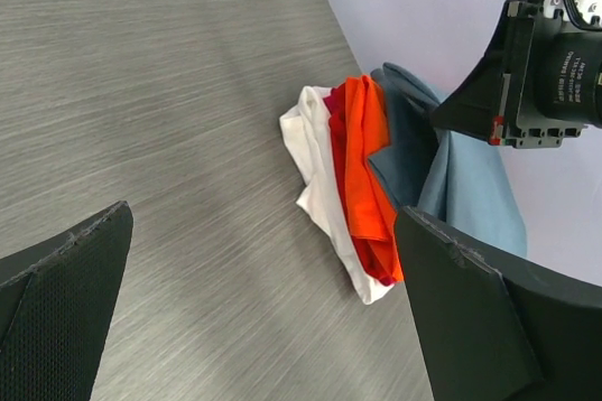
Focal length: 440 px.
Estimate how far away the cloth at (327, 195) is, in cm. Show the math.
Real span ≈ 21.0 cm
Edge pixels: (299, 99), (358, 296)
Span in the image = √((358 - 299)² + (296 - 99)²) = 206 px
Depth = focal length · real span / span in the image = 440 · 21.0 / 206 = 44.9 cm
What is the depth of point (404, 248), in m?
0.14
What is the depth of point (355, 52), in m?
0.69
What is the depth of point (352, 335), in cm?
44.1
